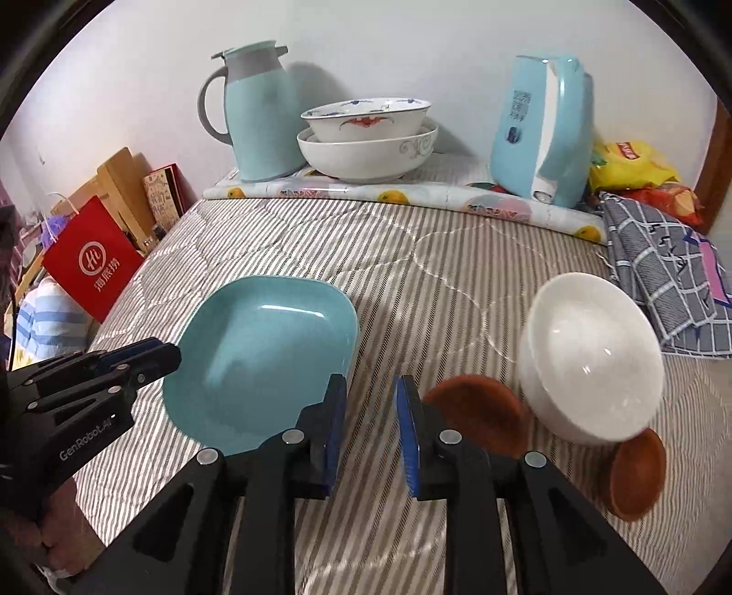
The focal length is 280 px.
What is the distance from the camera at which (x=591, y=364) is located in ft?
0.55

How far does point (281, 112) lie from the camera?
331mm

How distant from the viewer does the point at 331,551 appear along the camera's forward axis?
130 millimetres

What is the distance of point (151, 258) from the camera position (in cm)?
33.3

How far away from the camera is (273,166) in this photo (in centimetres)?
38.5

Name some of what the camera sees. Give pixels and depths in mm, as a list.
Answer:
- plate (266, 362): 205 mm
- brown saucer (480, 416): 161 mm
- white bowl (590, 352): 171 mm
- striped quilt (411, 256): 271 mm
- jug (261, 114): 317 mm

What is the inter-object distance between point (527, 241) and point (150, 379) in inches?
14.01

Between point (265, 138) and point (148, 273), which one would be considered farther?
point (265, 138)

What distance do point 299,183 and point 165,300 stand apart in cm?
23.2

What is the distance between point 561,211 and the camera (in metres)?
0.26

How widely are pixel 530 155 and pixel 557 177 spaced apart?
0.140 feet

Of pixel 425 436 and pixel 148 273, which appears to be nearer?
pixel 425 436

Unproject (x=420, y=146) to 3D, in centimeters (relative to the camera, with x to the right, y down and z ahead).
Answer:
(5.7, -19.7, 29.0)

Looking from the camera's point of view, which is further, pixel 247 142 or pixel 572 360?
pixel 247 142

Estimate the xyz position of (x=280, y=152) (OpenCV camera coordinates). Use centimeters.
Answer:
(-14.5, -25.1, 37.4)

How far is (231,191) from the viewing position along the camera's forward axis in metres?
0.37

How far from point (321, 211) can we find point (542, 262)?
0.27 meters

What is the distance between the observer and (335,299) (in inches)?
8.15
